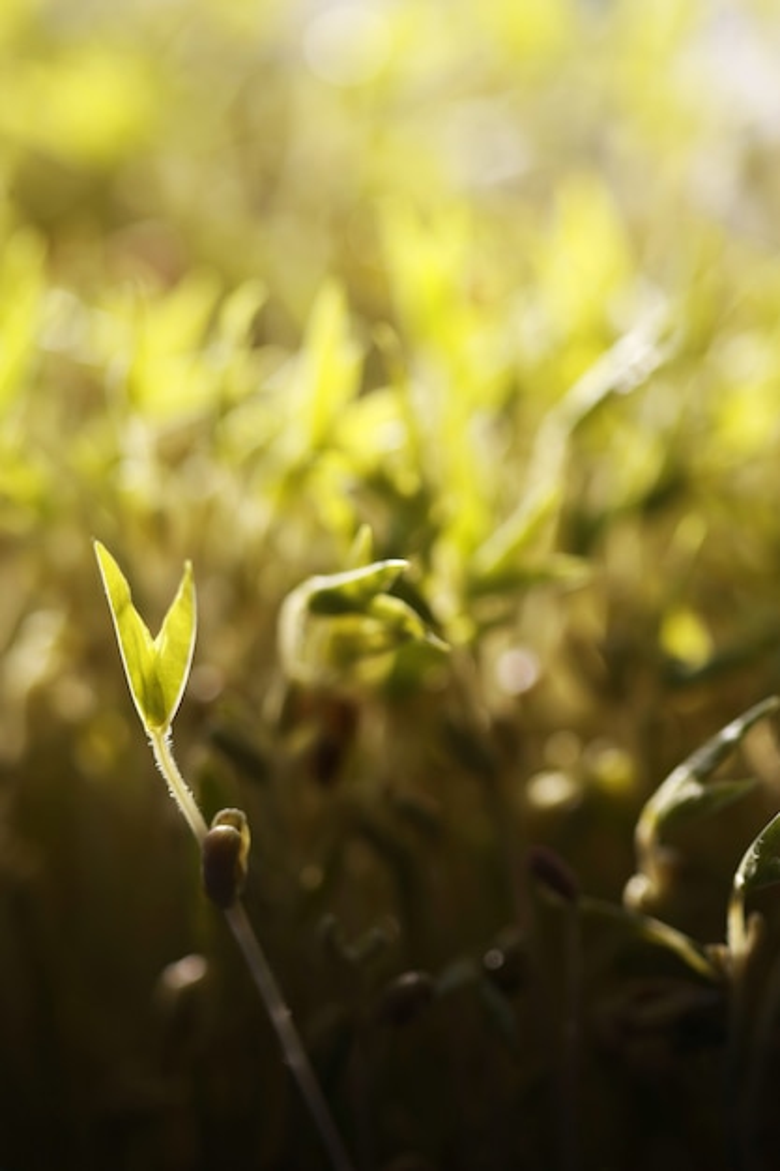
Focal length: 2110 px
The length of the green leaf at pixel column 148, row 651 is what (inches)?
0.6 in
